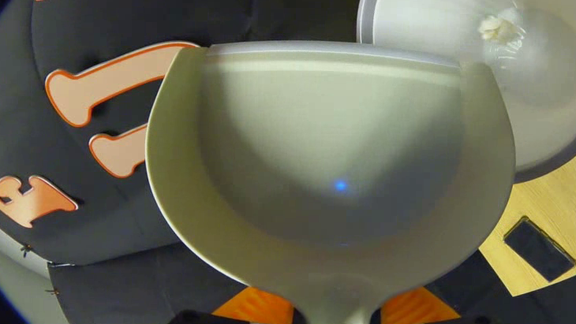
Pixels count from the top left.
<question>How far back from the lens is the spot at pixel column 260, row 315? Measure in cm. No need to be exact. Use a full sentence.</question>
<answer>From the viewpoint of this photo, the spot at pixel column 260, row 315 is 8 cm away.</answer>
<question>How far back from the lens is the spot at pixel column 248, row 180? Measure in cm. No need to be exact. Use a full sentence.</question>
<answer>From the viewpoint of this photo, the spot at pixel column 248, row 180 is 16 cm away.</answer>
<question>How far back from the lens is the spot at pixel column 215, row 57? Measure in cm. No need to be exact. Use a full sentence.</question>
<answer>From the viewpoint of this photo, the spot at pixel column 215, row 57 is 15 cm away.</answer>
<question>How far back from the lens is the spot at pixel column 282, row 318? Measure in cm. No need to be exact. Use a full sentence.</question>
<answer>From the viewpoint of this photo, the spot at pixel column 282, row 318 is 8 cm away.</answer>
